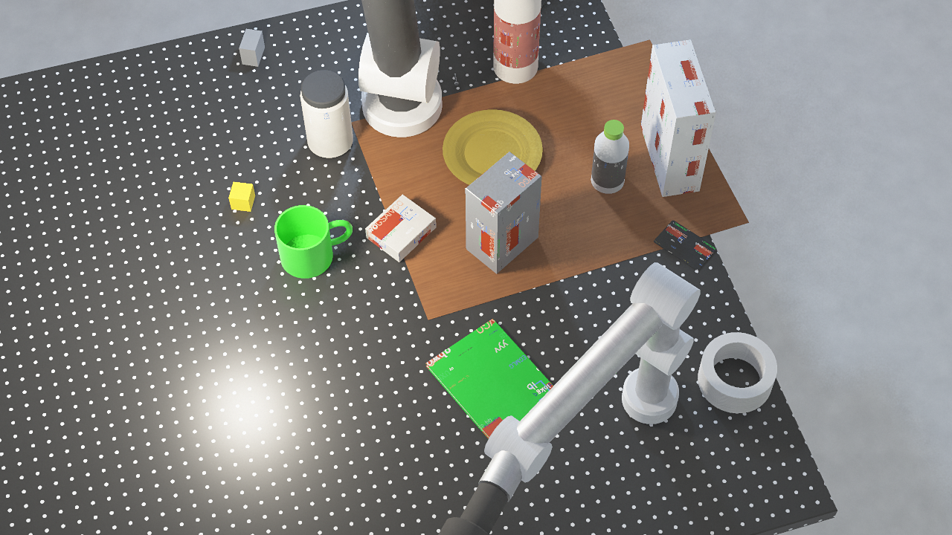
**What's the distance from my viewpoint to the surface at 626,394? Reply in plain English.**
Roughly 2.22 m from the viewpoint.

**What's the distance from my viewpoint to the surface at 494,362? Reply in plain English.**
Roughly 2.28 m from the viewpoint.

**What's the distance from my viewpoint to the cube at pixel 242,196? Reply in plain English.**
Roughly 2.41 m from the viewpoint.

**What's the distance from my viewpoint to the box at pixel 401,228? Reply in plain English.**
Roughly 2.38 m from the viewpoint.

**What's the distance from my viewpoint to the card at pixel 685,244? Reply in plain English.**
Roughly 2.40 m from the viewpoint.

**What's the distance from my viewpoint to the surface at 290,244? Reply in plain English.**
Roughly 2.40 m from the viewpoint.

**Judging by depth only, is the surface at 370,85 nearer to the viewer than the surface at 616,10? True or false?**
true

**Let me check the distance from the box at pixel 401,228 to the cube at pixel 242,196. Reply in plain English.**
Straight line: 0.26 m.

